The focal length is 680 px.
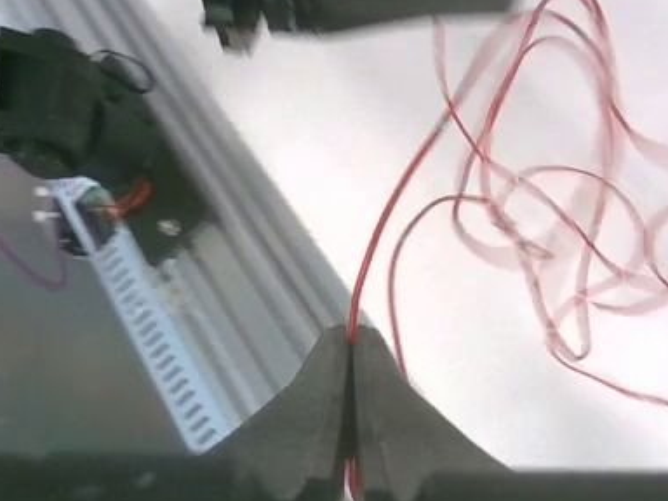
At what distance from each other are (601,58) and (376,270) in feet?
0.640

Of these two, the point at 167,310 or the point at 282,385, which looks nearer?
the point at 282,385

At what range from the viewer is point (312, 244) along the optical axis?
1.582 ft

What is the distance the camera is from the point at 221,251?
1.691 feet

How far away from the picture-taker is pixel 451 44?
46.6cm

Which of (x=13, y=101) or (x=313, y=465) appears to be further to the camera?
(x=13, y=101)

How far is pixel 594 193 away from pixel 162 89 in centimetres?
35.9

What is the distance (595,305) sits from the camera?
1.286ft

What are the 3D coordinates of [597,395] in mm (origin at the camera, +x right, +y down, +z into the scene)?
(151, 83, 382)

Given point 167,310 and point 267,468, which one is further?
point 167,310

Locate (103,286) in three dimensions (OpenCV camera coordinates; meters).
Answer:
(-0.189, 0.030, 0.560)

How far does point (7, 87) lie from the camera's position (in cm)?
43.2

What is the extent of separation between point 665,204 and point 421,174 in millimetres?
152

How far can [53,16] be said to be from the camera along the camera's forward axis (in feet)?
2.148

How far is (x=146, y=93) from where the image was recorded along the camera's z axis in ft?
1.903

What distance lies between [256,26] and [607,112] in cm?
26.3

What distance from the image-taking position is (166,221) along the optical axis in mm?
534
